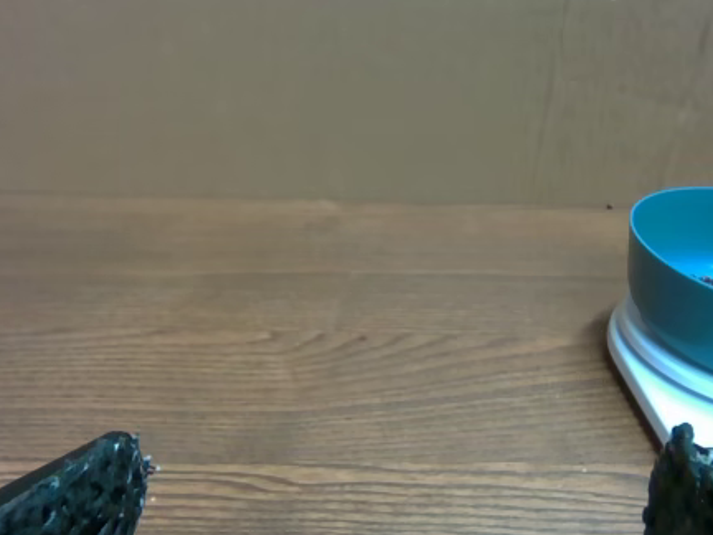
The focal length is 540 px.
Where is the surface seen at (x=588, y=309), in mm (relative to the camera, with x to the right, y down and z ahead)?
(192, 35, 427)

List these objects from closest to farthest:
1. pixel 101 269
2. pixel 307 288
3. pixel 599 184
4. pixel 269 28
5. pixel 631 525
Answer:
pixel 631 525, pixel 307 288, pixel 101 269, pixel 269 28, pixel 599 184

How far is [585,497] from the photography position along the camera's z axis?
276 mm

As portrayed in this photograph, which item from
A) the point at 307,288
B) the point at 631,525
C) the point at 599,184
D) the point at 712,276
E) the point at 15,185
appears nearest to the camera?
the point at 631,525

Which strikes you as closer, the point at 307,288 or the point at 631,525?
the point at 631,525

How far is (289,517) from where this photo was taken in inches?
10.87

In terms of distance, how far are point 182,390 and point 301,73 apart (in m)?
0.351

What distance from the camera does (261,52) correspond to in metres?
0.556

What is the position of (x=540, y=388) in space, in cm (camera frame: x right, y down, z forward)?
(12.3, 8.1, 34.8)

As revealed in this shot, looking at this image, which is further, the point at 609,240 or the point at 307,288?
the point at 609,240

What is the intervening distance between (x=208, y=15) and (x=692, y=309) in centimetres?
50.2

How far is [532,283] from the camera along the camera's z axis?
1.523ft

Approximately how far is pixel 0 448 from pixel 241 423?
0.441 feet

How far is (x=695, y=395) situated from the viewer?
0.300 meters

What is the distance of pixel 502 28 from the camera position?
0.523 m

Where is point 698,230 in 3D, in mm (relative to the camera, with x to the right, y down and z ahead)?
(257, -28, 379)

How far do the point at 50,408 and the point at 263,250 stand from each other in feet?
0.752

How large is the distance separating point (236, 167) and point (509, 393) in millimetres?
411

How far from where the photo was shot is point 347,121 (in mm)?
584

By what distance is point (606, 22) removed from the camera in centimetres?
51.1

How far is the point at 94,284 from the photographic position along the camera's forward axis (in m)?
0.478

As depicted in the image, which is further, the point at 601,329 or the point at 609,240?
the point at 609,240

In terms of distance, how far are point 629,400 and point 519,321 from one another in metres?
0.105
